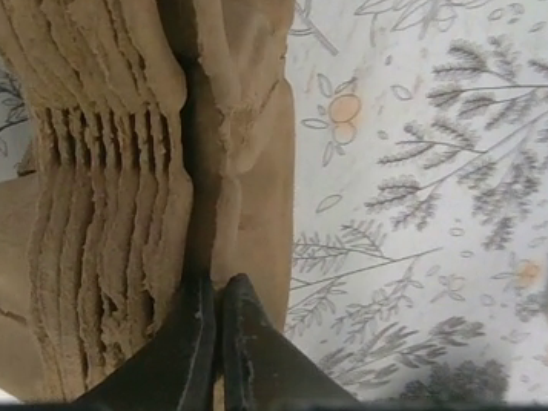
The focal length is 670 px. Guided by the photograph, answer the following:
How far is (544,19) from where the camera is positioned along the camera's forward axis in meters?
0.270

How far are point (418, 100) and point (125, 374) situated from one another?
20.1cm

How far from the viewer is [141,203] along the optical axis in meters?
0.141

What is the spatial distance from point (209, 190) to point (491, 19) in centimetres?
17.1

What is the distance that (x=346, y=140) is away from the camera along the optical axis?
0.259 meters

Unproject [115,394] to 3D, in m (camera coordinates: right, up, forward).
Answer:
(-0.020, -0.023, 0.081)

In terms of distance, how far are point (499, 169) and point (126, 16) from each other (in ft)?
0.701

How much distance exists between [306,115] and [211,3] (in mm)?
132

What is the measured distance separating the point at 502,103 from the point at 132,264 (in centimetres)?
19.4

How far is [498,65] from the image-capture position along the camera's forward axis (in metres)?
0.271

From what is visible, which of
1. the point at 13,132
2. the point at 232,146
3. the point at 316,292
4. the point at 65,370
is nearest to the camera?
the point at 232,146

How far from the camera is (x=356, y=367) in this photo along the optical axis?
31.5cm

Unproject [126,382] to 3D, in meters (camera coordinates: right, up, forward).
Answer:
(-0.019, -0.023, 0.085)

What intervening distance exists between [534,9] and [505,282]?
0.131 metres

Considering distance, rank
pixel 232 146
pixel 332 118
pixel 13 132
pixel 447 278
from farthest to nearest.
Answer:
pixel 447 278 → pixel 332 118 → pixel 13 132 → pixel 232 146

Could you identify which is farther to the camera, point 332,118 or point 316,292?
point 316,292

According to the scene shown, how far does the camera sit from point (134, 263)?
0.463 feet

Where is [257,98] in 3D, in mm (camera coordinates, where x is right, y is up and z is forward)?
(-4, 21, 131)

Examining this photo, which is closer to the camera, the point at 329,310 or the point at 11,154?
the point at 11,154

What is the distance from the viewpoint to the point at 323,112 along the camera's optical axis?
0.820ft

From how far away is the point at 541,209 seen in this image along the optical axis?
1.037 ft

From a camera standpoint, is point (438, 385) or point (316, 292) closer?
point (316, 292)

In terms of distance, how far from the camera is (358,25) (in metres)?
0.240
